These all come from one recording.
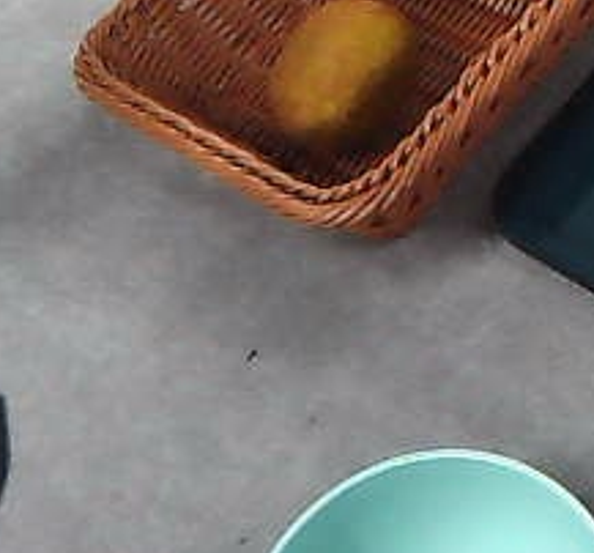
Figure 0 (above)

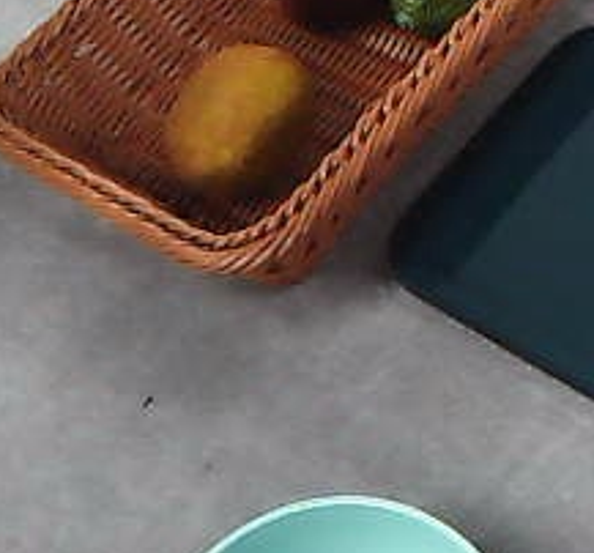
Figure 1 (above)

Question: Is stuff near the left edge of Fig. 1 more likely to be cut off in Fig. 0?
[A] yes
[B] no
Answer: B

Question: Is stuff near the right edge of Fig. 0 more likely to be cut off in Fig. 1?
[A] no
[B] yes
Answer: A

